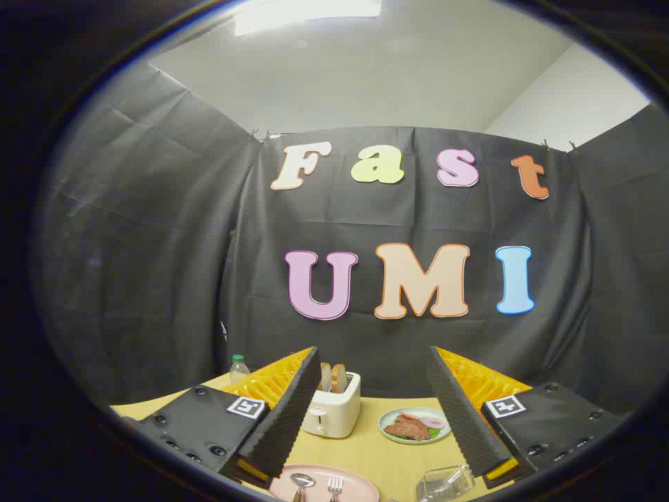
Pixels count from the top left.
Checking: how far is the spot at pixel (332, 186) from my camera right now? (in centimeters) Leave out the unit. 102.1
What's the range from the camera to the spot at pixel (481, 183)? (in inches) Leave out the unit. 32.6
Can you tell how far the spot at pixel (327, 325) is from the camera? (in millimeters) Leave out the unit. 814
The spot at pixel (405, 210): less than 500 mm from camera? no
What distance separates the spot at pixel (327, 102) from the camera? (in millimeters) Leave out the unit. 1765
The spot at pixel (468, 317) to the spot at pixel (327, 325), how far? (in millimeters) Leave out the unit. 521
